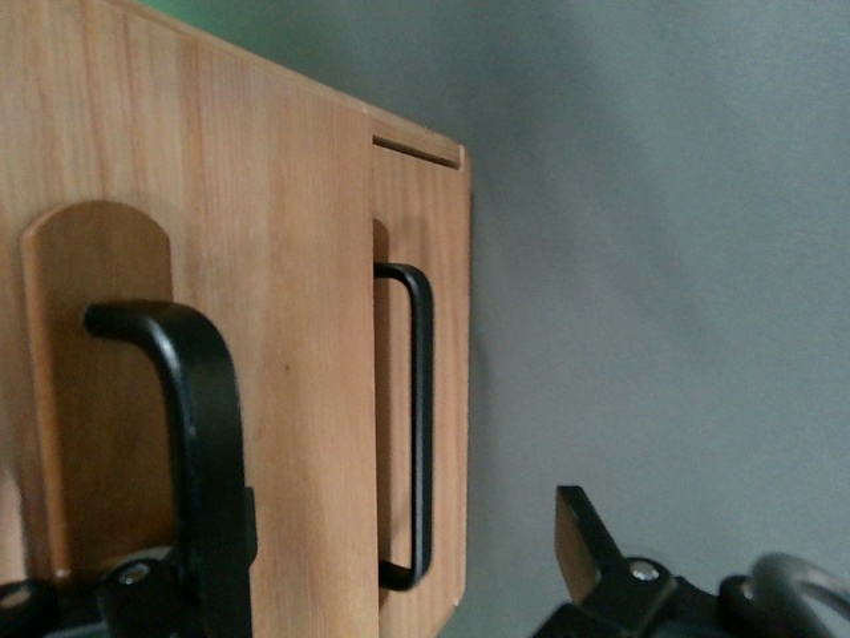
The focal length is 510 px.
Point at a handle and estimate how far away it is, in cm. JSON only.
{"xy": [187, 351], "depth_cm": 10.7}
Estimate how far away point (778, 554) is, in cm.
28.4
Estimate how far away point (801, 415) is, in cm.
28.1
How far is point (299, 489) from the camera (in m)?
0.192
